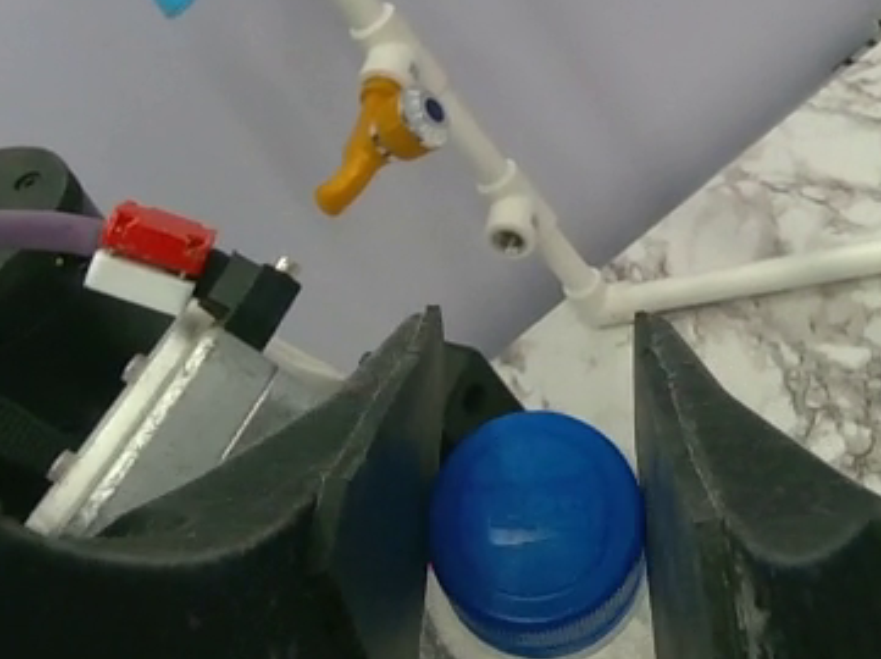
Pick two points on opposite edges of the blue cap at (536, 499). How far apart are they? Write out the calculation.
Actual size ≈ 3.0 cm
Endpoints: (536, 413), (536, 657)
Apparent size = 657 − 413 = 244 px
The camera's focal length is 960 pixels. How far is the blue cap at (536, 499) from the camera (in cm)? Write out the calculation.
Distance from the camera = focal length × actual size / apparent size = 960 × 3.0 / 244 = 11.8 cm
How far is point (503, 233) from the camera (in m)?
0.702
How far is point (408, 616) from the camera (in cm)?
9.6
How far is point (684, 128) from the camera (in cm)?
89.3
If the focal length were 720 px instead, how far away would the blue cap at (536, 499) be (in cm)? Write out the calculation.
Distance from the camera = focal length × actual size / apparent size = 720 × 3.0 / 244 = 8.9 cm
